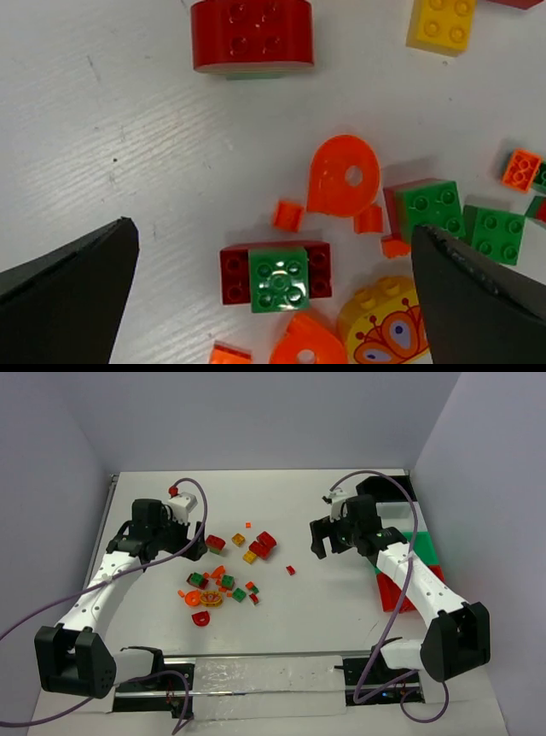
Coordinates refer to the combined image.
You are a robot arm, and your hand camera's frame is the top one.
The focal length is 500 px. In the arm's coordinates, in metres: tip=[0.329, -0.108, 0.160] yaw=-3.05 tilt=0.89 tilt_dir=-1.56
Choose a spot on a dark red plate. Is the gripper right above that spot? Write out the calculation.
Dark red plate: at (236, 277)
Where the gripper would land: (259, 202)
Gap right in the image ≈ -0.013 m
Gap up in the image ≈ -0.040 m
Image right, in the arm's axes = (cos(yaw), sin(yaw)) = (cos(-3.05), sin(-3.05)) = (-0.996, -0.091)
Image up, in the arm's axes = (-sin(yaw), cos(yaw)) = (0.091, -0.996)
Move = gap right · image right + gap up · image up = -0.013 · (-0.996, -0.091) + (-0.040) · (0.091, -0.996) = (0.009, 0.041) m
New position = tip + move = (0.329, -0.108) + (0.009, 0.041) = (0.338, -0.067) m
Distance to move = √(0.009² + 0.041²) = 0.042 m
Lined up (within 0.02 m)? 0.042 ≥ 0.02, so no
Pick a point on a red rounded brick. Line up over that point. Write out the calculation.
Red rounded brick: at (252, 34)
Where the gripper would land: (259, 202)
Gap right in the image ≈ -0.006 m
Gap up in the image ≈ 0.086 m
Image right, in the arm's axes = (cos(yaw), sin(yaw)) = (cos(-3.05), sin(-3.05)) = (-0.996, -0.091)
Image up, in the arm's axes = (-sin(yaw), cos(yaw)) = (0.091, -0.996)
Move = gap right · image right + gap up · image up = -0.006 · (-0.996, -0.091) + 0.086 · (0.091, -0.996) = (0.014, -0.085) m
New position = tip + move = (0.329, -0.108) + (0.014, -0.085) = (0.343, -0.193) m
Distance to move = √(0.014² + (-0.085)²) = 0.086 m
Lined up before moving (within 0.02 m)? 0.086 ≥ 0.02, so no
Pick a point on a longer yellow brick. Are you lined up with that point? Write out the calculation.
Longer yellow brick: at (443, 16)
Where the gripper would land: (259, 202)
Gap right in the image ≈ 0.106 m
Gap up in the image ≈ 0.113 m
Image right, in the arm's axes = (cos(yaw), sin(yaw)) = (cos(-3.05), sin(-3.05)) = (-0.996, -0.091)
Image up, in the arm's axes = (-sin(yaw), cos(yaw)) = (0.091, -0.996)
Move = gap right · image right + gap up · image up = 0.106 · (-0.996, -0.091) + 0.113 · (0.091, -0.996) = (-0.095, -0.122) m
New position = tip + move = (0.329, -0.108) + (-0.095, -0.122) = (0.234, -0.230) m
Distance to move = √((-0.095)² + (-0.122)²) = 0.155 m
Lined up (within 0.02 m)? 0.155 ≥ 0.02, so no
